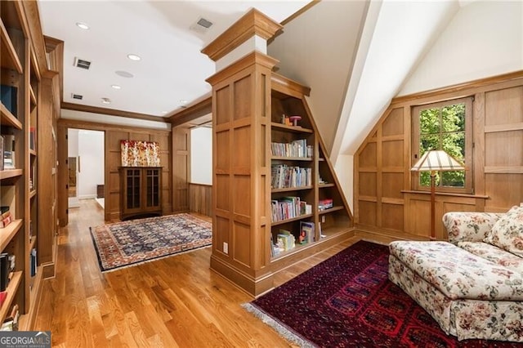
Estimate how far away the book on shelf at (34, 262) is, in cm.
227.0
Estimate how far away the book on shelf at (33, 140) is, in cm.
236.0
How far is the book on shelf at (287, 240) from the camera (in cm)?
302.5
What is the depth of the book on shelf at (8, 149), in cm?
156.1
